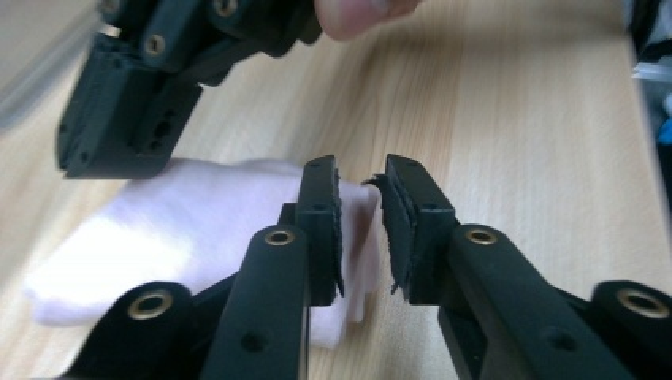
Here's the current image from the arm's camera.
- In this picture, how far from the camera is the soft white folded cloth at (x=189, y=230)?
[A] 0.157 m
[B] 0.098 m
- [B]
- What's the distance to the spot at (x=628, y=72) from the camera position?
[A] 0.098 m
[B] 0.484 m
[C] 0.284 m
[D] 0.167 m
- [D]
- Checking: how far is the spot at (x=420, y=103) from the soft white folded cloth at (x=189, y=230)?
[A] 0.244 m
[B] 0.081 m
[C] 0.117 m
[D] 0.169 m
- [C]
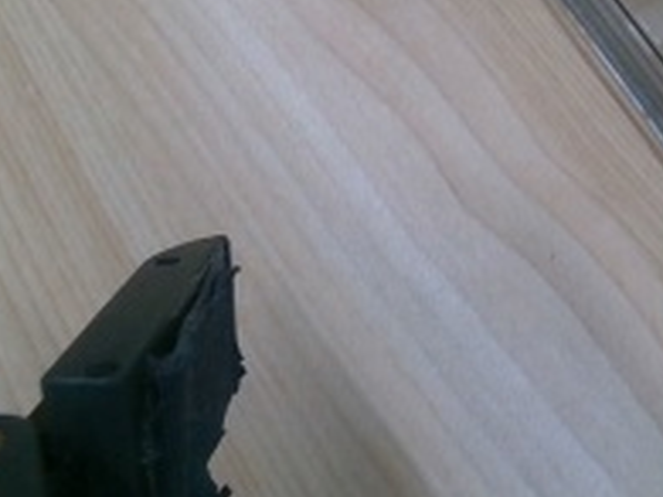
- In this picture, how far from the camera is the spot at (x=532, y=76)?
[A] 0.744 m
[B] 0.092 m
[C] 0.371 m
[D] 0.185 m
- [D]
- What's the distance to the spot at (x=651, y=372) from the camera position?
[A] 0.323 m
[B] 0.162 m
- [B]
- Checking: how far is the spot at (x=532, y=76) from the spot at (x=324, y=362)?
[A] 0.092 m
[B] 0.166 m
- [A]
